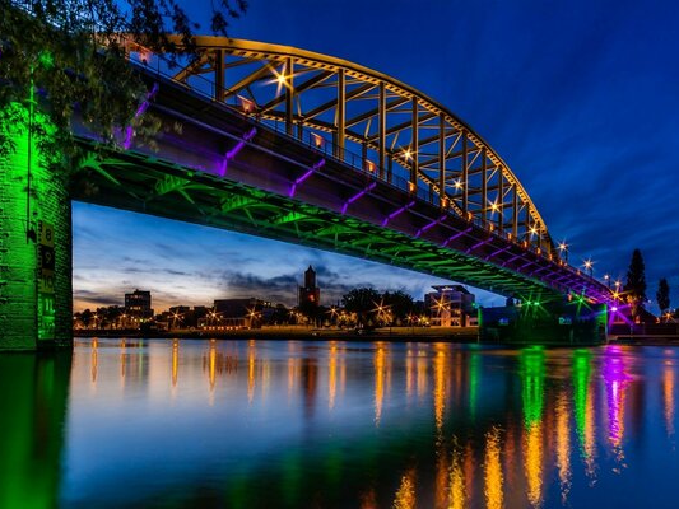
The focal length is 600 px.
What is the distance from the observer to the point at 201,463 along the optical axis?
6.65m

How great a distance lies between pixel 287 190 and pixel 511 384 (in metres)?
21.9

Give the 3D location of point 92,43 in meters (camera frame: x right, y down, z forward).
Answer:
(-3.78, -3.23, 9.11)

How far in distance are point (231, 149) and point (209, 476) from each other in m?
27.2

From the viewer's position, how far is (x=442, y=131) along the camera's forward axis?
70595 millimetres

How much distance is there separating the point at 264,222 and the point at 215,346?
64.2 ft

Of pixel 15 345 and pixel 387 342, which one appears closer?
pixel 15 345

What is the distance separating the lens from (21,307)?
23701 mm

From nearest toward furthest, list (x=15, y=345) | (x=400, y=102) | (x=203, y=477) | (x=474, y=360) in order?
(x=203, y=477)
(x=15, y=345)
(x=474, y=360)
(x=400, y=102)

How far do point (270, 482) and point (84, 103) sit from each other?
24.2ft

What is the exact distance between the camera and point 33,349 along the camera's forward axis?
2392cm

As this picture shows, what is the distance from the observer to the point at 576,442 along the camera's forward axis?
8.28 metres

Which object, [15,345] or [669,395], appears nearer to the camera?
[669,395]

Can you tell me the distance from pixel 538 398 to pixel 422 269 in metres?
54.4

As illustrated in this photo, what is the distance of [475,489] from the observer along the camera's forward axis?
5.73m

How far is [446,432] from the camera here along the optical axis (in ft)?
29.4

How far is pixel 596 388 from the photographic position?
16.6m

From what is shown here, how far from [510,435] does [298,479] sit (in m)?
3.89

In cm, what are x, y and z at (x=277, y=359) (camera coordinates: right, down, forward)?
(-337, 567, 3236)

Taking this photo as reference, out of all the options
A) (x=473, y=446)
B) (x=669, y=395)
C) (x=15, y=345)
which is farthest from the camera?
(x=15, y=345)

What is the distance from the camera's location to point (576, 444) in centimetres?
811

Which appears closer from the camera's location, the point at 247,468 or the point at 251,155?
the point at 247,468

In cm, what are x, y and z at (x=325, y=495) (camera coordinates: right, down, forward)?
(-13, 218, 544)
